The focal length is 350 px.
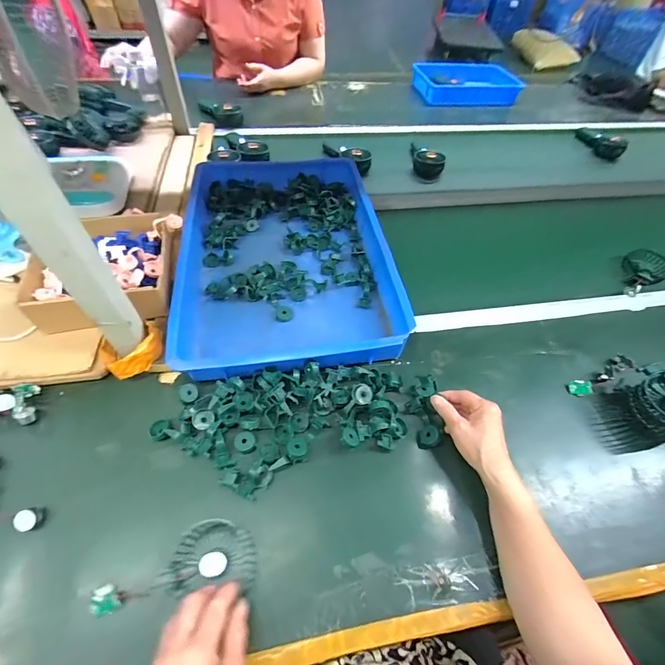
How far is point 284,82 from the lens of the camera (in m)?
1.18

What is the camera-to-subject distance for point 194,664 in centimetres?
30.2

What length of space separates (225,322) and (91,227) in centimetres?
29.4

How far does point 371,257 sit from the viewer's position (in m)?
0.69

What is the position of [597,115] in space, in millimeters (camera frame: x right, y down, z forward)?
(858, -703, 1121)

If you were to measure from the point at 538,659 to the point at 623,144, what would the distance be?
127.9 cm

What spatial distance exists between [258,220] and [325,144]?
45.3cm

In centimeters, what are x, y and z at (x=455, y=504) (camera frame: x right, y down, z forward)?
(16.7, 23.4, 47.1)

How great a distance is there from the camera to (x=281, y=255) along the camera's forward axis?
70.5cm

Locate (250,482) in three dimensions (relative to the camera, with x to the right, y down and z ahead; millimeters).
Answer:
(-106, 195, 450)

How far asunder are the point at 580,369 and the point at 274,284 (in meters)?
0.55

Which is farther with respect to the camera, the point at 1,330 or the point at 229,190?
the point at 229,190

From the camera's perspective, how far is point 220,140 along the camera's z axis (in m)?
0.97

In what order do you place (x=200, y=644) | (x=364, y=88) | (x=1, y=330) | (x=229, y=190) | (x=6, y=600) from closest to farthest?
(x=200, y=644) → (x=6, y=600) → (x=1, y=330) → (x=229, y=190) → (x=364, y=88)

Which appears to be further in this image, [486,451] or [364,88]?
[364,88]

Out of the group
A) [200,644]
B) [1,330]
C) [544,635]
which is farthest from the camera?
[1,330]

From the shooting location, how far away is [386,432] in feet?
1.61

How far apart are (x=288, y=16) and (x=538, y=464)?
57.20 inches

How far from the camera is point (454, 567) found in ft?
1.38

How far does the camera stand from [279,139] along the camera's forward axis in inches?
40.94

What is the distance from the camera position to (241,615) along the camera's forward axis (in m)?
0.36

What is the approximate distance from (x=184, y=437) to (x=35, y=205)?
0.32 meters

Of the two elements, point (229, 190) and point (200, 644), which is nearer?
point (200, 644)
